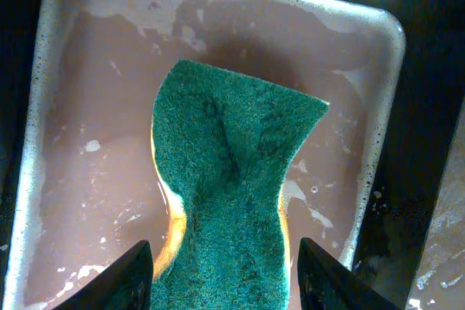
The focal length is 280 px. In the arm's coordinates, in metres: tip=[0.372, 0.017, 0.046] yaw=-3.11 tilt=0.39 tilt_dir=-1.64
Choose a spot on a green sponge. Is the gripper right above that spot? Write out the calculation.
Green sponge: at (235, 121)
Where the gripper would land: (223, 238)
Offset right in the image: about 0.004 m
Offset up in the image: about 0.046 m
Image right, in the arm's axes = (cos(yaw), sin(yaw)) = (cos(-3.11), sin(-3.11)) = (-1.000, -0.032)
Image up, in the arm's axes = (-sin(yaw), cos(yaw)) = (0.032, -1.000)
Move = offset right * image right + offset up * image up = 0.004 * (-1.000, -0.032) + 0.046 * (0.032, -1.000) = (-0.003, -0.046) m
Target = tip + move = (0.372, 0.017) + (-0.003, -0.046) = (0.369, -0.029) m
Length of the move = sqrt((-0.003)^2 + (-0.046)^2) = 0.046 m
Lined up (within 0.02 m)? 0.046 >= 0.02, so no
